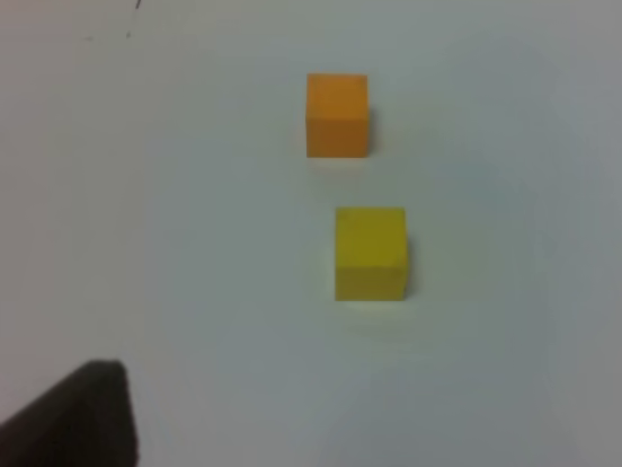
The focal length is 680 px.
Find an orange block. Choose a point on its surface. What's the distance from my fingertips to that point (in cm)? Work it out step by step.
Where the fingertips would meet: at (377, 383), depth: about 12.0 cm
Orange block: at (336, 106), depth: about 45.0 cm
Forward = object depth - fingertip depth = 45.0 - 12.0 = 33.0 cm
Right of the fingertips: about -2.0 cm
Down from the fingertips: about -9.9 cm
Straight-line distance = sqrt(forward^2 + right^2 + down^2) = sqrt(33.0^2 + (-2.0)^2 + (-9.9)^2) = 34.5 cm
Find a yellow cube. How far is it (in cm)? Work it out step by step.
Pixel: (372, 245)
Opposite edges: (371, 208), (371, 299)
Size in the image = 299 - 208 = 91 px
Physical size: about 5.4 cm
Depth = focal length * physical size / size in the image = 680 * 5.4 / 91 = 40.4 cm
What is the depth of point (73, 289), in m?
0.41
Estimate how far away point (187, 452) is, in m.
0.35
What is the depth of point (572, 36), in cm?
57.8
